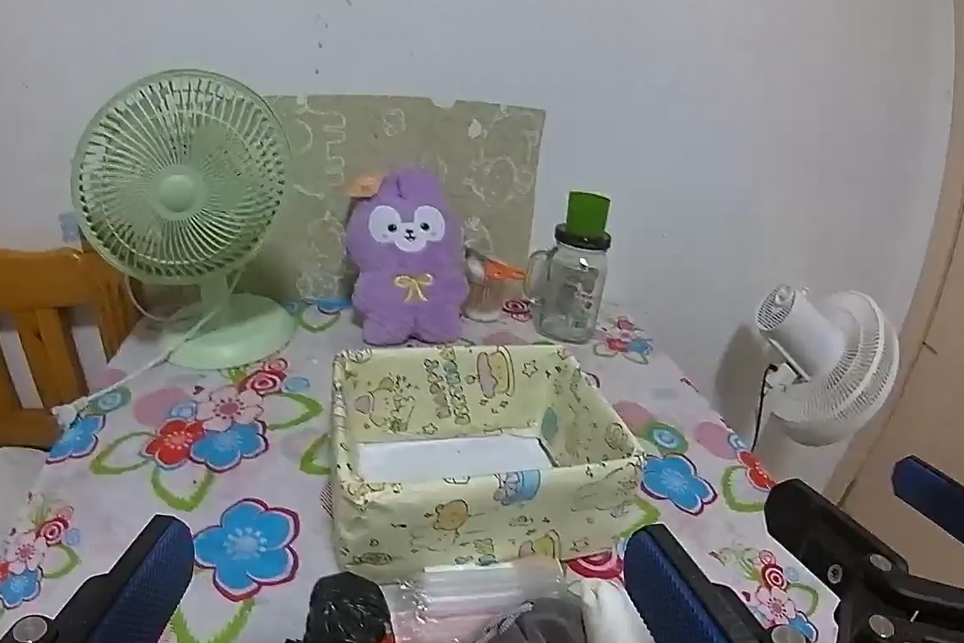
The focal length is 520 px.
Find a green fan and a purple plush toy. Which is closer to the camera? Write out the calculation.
Green fan: pixel (181, 164), depth ≈ 40.5 cm
Purple plush toy: pixel (401, 236), depth ≈ 59.8 cm
Depths: 40.5 < 59.8
Closer to the camera: green fan
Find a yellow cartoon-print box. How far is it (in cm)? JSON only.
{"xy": [566, 510], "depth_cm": 31.7}
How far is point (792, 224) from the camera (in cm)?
73.4
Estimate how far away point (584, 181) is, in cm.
67.9
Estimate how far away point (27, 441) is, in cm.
74.4
